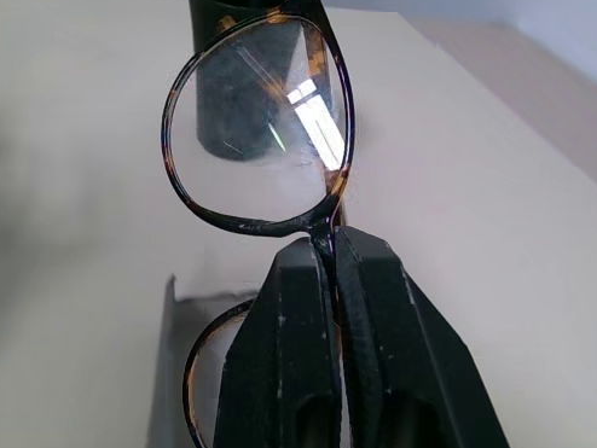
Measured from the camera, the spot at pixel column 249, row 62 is 4.8 inches away.
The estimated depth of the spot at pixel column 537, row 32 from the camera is 29.4 inches.
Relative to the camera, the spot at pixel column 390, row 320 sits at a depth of 2.6 inches.
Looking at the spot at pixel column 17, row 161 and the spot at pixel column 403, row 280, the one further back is the spot at pixel column 17, row 161.
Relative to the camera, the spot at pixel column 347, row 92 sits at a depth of 4.5 inches.
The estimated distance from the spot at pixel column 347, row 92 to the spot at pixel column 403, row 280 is 2.3 inches.
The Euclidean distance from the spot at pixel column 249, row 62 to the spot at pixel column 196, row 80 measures 0.6 inches.
